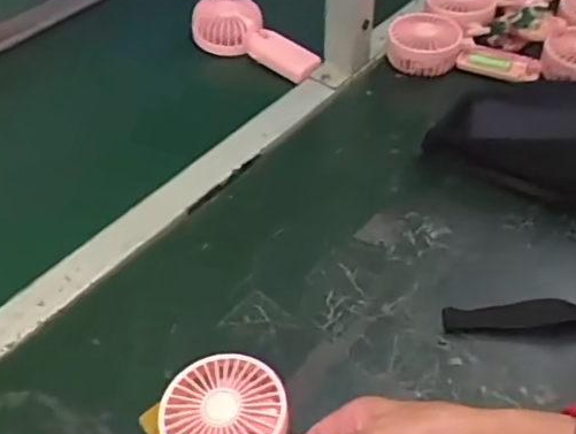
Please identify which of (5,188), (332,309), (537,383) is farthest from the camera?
(5,188)

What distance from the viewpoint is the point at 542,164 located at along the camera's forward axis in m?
0.623

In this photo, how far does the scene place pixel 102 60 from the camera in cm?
87.3

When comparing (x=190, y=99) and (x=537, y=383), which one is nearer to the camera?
(x=537, y=383)

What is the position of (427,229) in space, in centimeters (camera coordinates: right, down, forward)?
(13.1, 1.2, 61.1)

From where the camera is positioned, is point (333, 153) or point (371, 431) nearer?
point (371, 431)

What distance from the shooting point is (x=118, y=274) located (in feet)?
1.898

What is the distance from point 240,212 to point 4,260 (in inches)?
14.62

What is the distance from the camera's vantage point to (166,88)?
852 mm

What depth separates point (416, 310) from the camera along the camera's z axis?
0.549 metres

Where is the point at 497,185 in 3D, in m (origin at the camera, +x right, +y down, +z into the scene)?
(0.204, -0.030, 0.632)

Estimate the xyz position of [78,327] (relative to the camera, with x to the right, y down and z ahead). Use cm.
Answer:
(-17.5, 9.2, 54.7)

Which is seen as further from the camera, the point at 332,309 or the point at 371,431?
the point at 332,309

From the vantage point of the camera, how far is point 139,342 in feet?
1.766

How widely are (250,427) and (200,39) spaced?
0.531 m

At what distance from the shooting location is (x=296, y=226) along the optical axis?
2.035ft

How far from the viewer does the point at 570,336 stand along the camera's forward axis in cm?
51.3

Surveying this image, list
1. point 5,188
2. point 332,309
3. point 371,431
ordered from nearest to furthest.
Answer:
point 371,431 < point 332,309 < point 5,188

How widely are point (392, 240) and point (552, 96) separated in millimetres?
211

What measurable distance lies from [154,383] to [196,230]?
6.15 inches

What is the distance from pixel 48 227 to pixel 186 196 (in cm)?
27.1

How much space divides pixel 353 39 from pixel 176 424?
1.622 ft

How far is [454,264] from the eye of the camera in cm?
58.2
